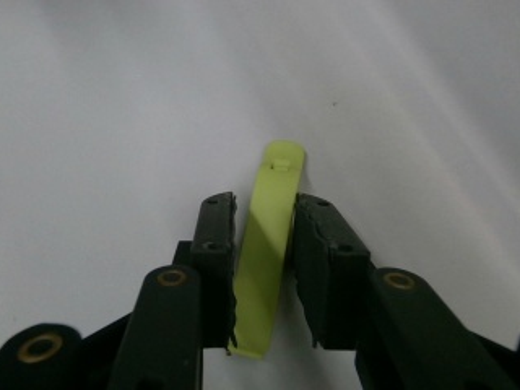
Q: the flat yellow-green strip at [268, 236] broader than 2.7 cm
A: No
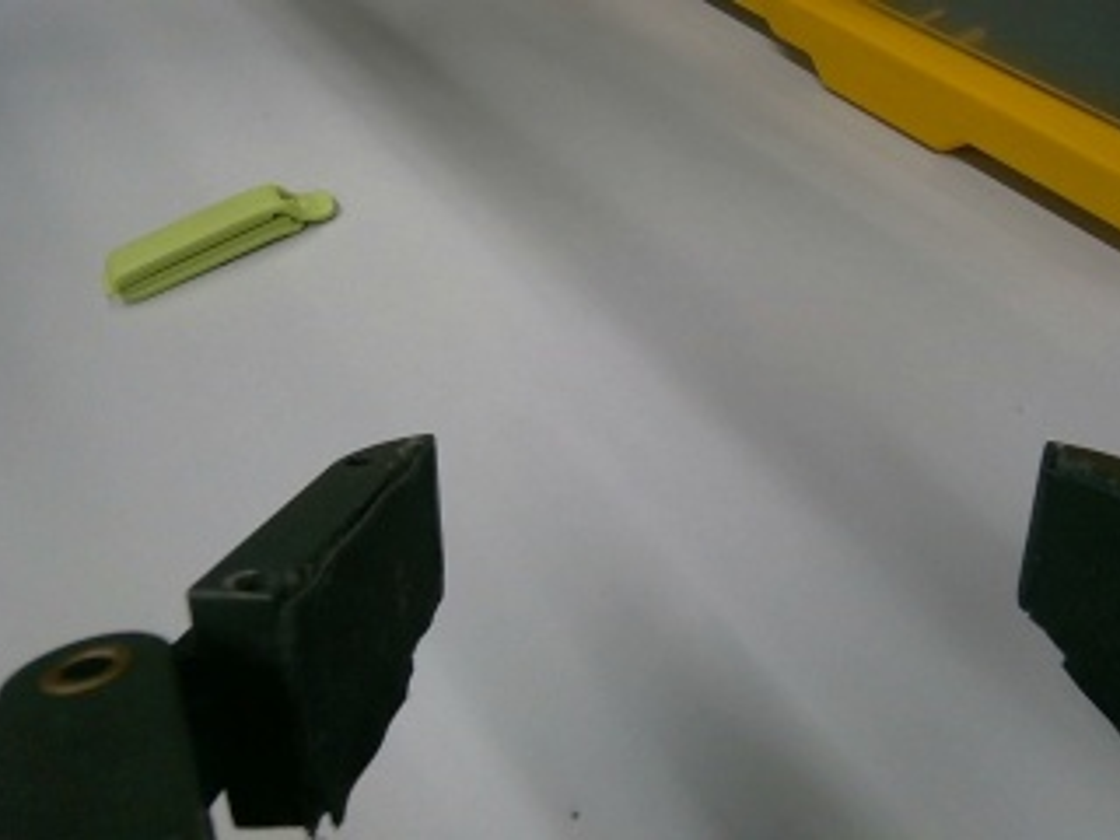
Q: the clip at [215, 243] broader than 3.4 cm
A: No
